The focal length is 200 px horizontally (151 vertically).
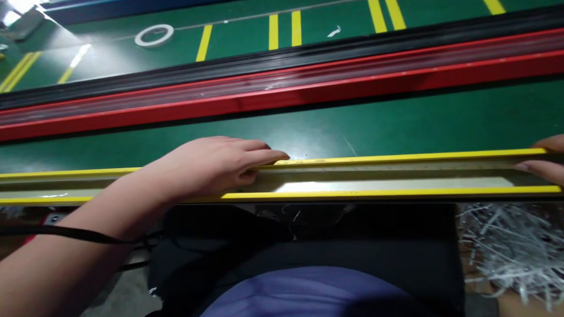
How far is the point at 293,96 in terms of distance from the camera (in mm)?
323

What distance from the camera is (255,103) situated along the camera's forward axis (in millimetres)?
340

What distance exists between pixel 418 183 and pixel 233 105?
0.329m

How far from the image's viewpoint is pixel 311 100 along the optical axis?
0.326m

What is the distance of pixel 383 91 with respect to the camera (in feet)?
0.999

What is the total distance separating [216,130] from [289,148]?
151mm

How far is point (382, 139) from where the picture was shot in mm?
306

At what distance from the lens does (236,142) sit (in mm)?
239

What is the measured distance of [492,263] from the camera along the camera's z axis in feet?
1.854

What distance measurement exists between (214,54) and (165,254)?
0.615m

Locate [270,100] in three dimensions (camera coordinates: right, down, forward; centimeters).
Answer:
(-1.8, -12.5, 33.3)

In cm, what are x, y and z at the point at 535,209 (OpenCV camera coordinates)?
(90.7, 24.0, 63.8)

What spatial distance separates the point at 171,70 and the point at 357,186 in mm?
435

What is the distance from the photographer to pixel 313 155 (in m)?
0.312

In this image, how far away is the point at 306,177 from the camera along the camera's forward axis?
0.292 m

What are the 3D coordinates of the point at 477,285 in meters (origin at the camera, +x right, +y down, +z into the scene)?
(0.615, 0.530, 0.543)
